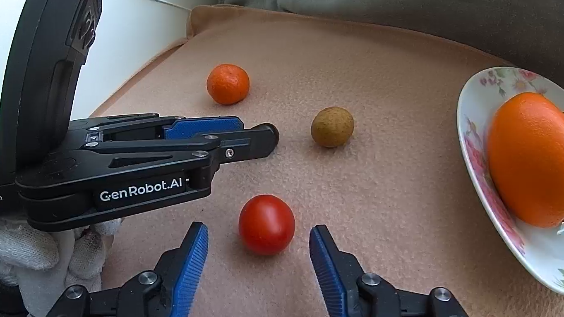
Question: the red cherry tomato, width
No need to be exact.
Answer: about 3 centimetres

Question: What's the depth to the big mandarin at (227, 84)? No need to be exact.
Answer: about 22 centimetres

Question: Across, is the big mandarin at (227, 84) bigger than 2 centimetres? Answer yes or no.
Answer: yes

Question: Estimate the distance between the camera and the red cherry tomato. No need to be exact.
Answer: about 13 centimetres

